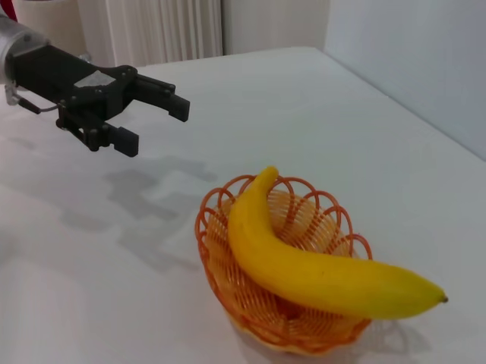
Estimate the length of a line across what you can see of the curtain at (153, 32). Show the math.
Actual span ≈ 34.8 cm
Edges: (110, 32), (221, 32)
Span in the image = 221 − 110 = 111 px
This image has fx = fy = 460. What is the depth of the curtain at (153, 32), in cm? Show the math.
Depth = focal length × actual span / span in the image = 460 × 34.8 / 111 = 144.2 cm
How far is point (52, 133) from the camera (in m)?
0.566
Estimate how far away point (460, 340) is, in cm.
32.6
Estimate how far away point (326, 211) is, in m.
0.395
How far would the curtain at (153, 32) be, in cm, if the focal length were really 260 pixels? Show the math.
Depth = focal length × actual span / span in the image = 260 × 34.8 / 111 = 81.5 cm
